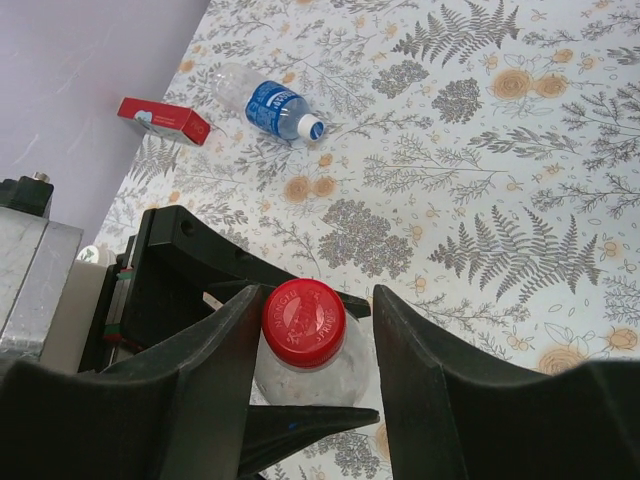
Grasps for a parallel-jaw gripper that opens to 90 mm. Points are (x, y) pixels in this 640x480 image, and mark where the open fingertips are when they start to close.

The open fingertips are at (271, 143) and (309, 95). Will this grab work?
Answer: Yes

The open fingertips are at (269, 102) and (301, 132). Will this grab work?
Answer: No

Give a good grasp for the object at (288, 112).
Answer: [[269, 143], [305, 92]]

